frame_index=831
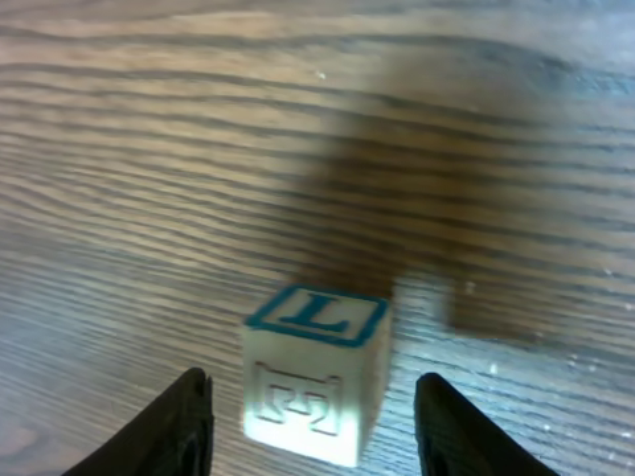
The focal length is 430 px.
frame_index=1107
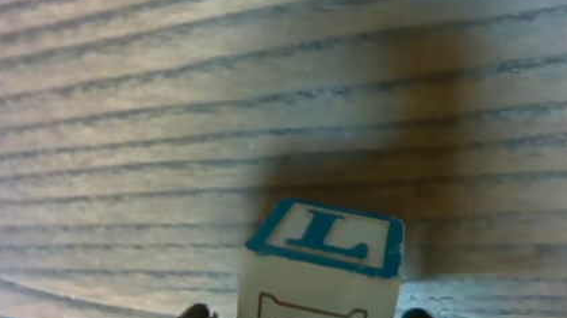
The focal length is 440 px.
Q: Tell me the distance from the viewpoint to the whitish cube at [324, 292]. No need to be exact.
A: approximately 0.08 m
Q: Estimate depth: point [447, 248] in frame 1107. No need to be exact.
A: approximately 0.10 m
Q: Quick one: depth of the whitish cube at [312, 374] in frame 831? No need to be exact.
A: approximately 0.09 m
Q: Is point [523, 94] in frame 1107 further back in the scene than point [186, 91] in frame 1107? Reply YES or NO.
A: NO
